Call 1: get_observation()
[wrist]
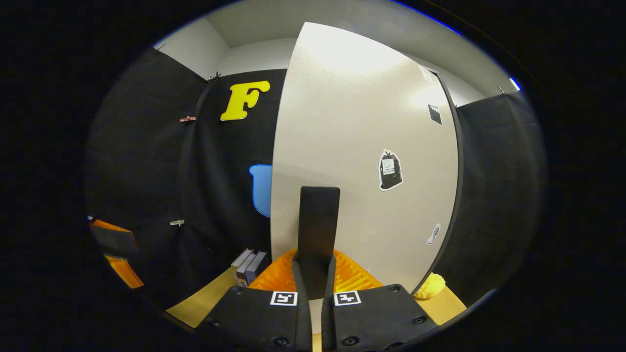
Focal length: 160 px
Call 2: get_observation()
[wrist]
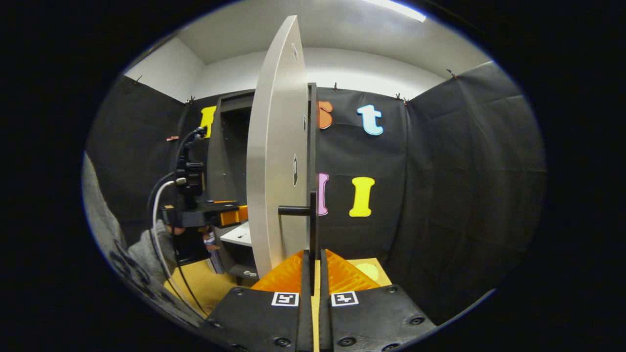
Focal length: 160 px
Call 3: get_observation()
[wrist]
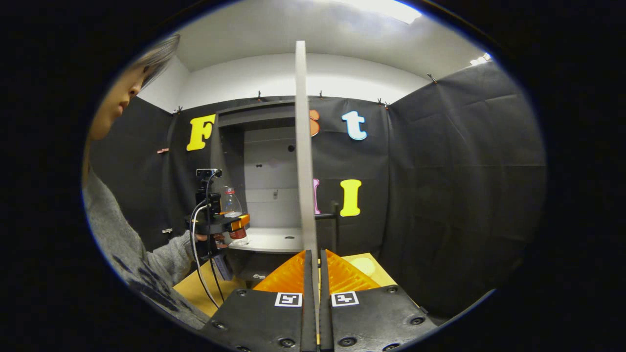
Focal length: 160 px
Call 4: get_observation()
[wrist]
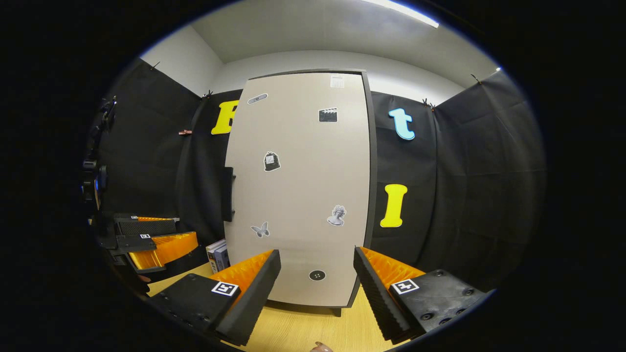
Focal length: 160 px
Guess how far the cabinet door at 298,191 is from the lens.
Close to 12.7 inches.

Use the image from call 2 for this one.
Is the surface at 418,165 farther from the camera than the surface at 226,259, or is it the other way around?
Looks like the surface at 418,165.

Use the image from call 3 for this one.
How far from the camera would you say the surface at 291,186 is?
It's 31.4 inches away.

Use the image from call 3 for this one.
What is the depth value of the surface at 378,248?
44.1 inches.

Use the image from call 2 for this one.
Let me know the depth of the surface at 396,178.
38.6 inches.

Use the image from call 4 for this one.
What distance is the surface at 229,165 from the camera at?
I'd estimate 14.0 inches.

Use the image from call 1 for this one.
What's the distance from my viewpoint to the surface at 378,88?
Looks like 6.1 inches.

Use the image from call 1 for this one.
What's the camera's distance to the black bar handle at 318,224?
4.5 inches, roughly.

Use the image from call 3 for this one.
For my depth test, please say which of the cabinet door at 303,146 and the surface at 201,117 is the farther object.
The surface at 201,117 sits farther back.

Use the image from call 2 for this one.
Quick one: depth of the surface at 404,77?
Estimated at 39.7 inches.

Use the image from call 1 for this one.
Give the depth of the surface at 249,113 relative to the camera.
Depth: 28.4 inches.

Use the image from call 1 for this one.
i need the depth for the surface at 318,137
Roughly 6.0 inches from the viewpoint.

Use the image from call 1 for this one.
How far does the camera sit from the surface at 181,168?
Maybe 27.5 inches.

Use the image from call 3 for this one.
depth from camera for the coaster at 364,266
I'd estimate 26.3 inches.

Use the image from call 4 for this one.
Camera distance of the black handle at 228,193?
Looks like 13.2 inches.

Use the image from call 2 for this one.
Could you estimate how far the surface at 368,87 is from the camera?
Around 40.0 inches.

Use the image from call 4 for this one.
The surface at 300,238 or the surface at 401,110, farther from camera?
The surface at 401,110 is deeper.

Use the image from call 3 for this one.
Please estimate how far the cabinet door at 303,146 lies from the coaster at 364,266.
The distance is about 31.7 inches.

